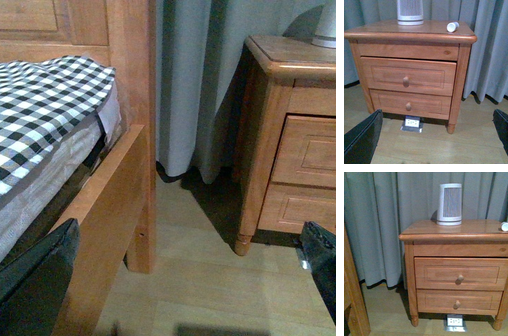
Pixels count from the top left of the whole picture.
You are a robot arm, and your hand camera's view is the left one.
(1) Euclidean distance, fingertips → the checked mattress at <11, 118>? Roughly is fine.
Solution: The gap is 216mm.
